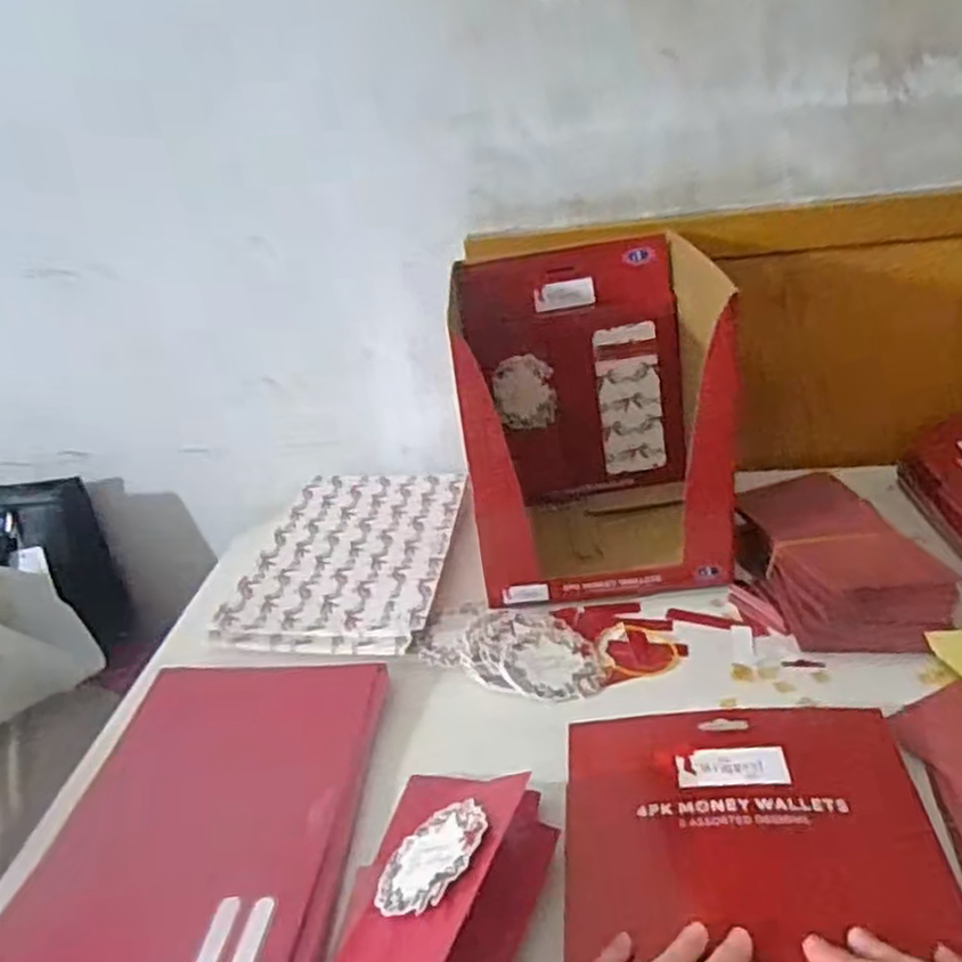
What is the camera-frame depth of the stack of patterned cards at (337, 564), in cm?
74.7
